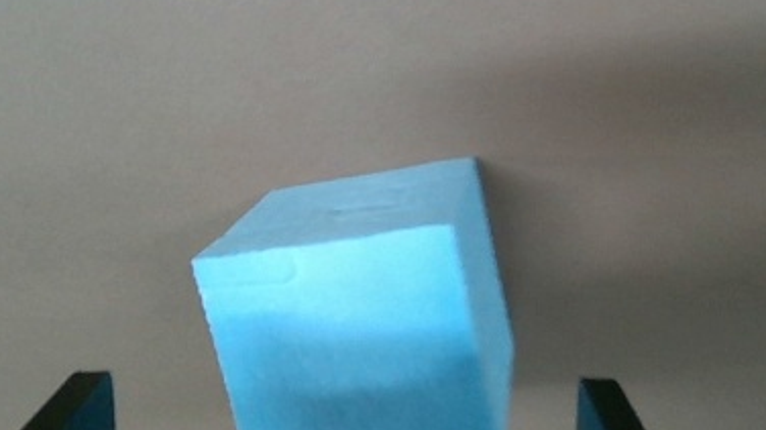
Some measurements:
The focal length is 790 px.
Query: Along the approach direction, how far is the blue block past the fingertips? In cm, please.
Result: 0.5
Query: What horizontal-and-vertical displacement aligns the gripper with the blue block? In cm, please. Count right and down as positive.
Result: +0.0, -2.0
